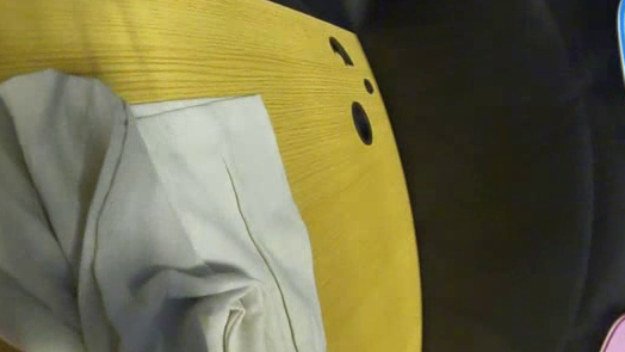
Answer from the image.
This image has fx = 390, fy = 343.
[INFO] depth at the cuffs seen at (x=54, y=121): 4.5 in
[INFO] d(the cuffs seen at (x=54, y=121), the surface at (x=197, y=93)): 3.7 in
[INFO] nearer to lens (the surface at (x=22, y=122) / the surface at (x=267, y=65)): the surface at (x=22, y=122)
